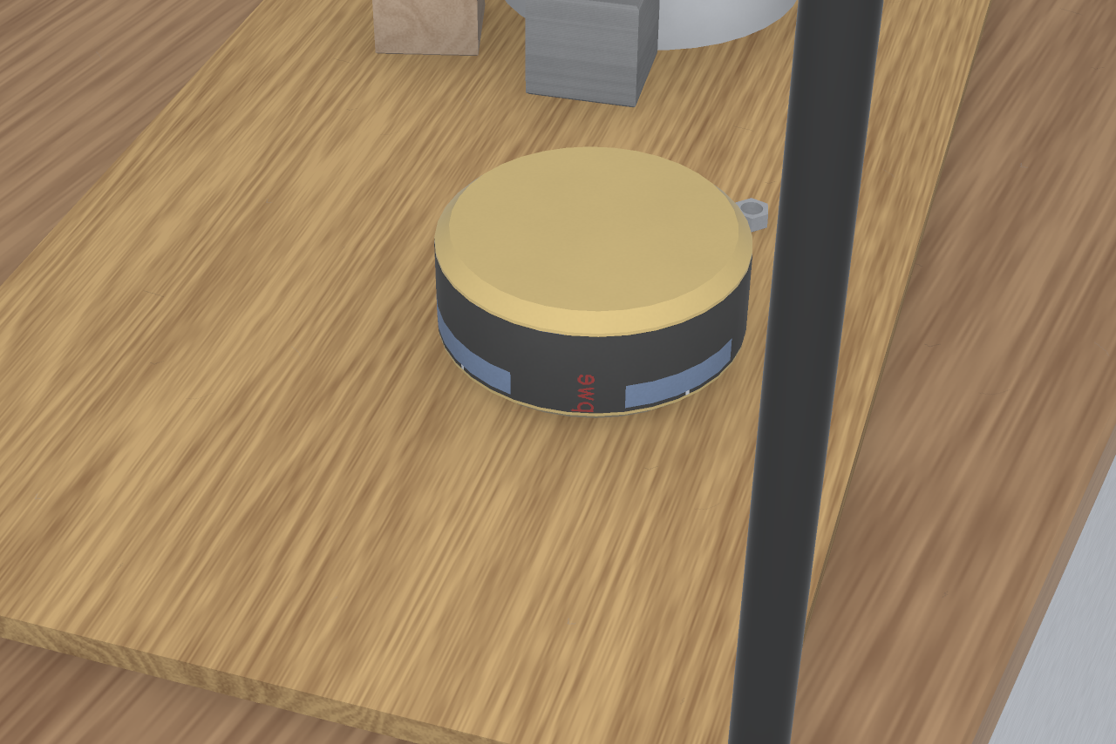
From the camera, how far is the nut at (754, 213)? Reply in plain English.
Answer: It's 0.574 m away.
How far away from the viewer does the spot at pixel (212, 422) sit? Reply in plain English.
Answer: About 0.499 m.
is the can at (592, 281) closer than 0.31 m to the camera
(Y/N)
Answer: N
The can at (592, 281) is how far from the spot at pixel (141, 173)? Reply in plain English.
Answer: About 0.175 m apart.
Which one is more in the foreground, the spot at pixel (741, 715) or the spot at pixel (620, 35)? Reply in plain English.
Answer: The spot at pixel (741, 715) is closest.
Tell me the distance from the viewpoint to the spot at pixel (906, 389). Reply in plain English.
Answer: The spot at pixel (906, 389) sits about 0.524 m away.
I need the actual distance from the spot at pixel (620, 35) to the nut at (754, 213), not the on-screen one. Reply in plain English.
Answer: Roughly 0.078 m in a straight line.
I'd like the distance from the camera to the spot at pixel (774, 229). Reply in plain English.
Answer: About 0.570 m.
